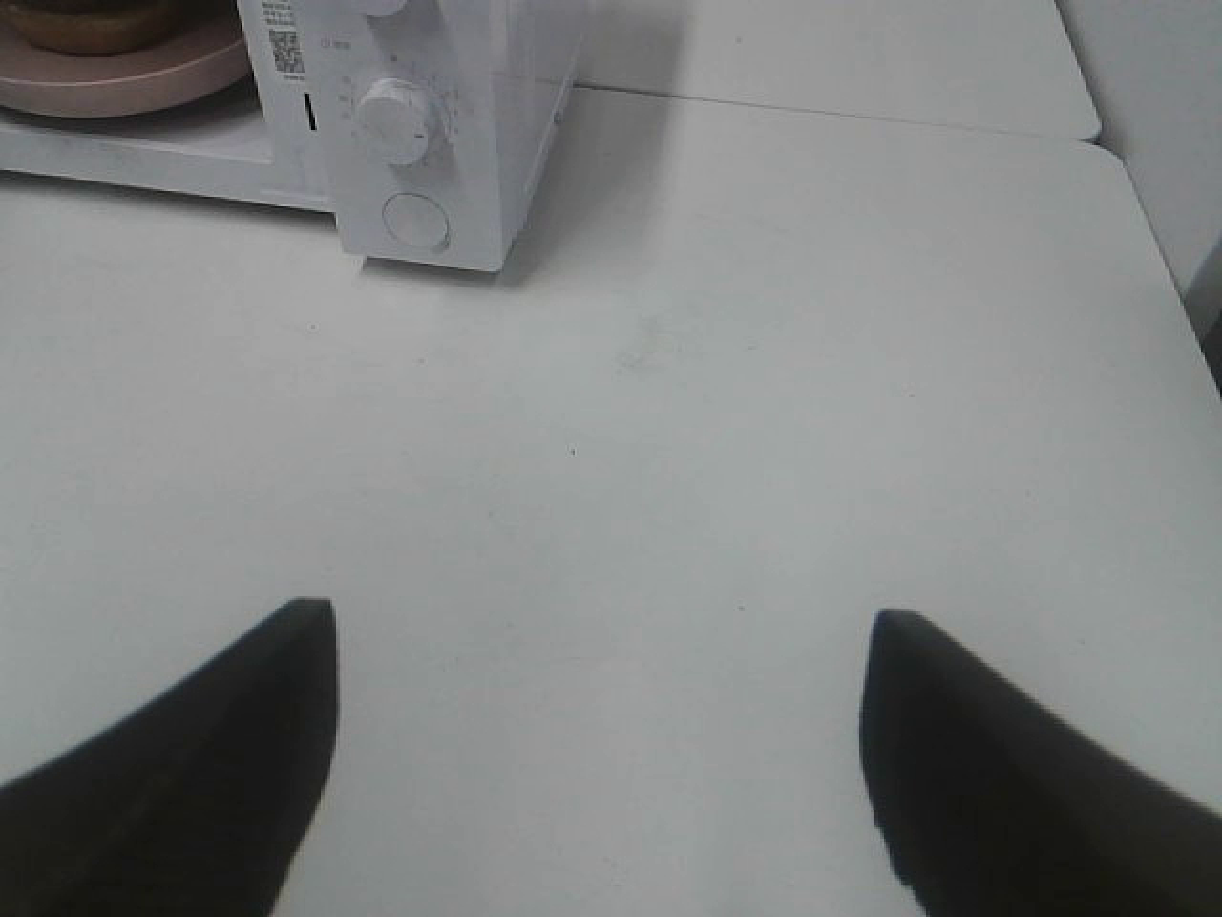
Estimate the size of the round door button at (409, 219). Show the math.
Actual size ≈ 3.5 cm
Opposite edges: (384, 212), (449, 230)
Size in the image = √((449 − 384)² + (230 − 212)²) = 67 px
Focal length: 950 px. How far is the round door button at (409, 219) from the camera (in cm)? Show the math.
Distance = focal length × actual size / size in the image = 950 × 3.5 / 67 = 49.6 cm
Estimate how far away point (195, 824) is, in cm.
7.1
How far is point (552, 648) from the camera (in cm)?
38.6
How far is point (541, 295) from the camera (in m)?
0.538
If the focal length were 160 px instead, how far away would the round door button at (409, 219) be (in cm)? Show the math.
Distance = focal length × actual size / size in the image = 160 × 3.5 / 67 = 8.4 cm
